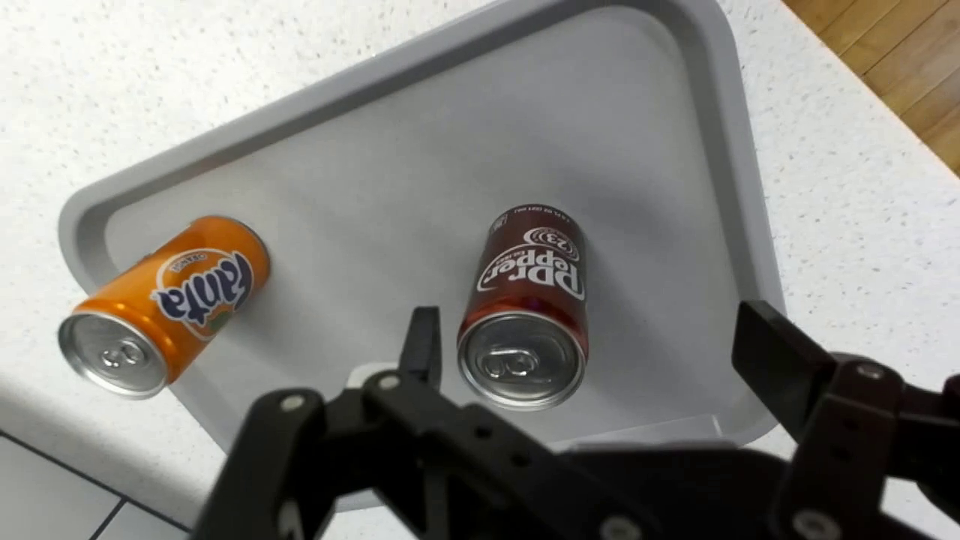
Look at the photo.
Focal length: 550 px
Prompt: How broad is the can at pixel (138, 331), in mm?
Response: approximately 56 millimeters

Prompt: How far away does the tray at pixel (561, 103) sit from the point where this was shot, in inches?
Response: approximately 10.9 inches

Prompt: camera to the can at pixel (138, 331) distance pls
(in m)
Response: approximately 0.254 meters

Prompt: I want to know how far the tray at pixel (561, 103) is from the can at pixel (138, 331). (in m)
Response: approximately 0.230 meters

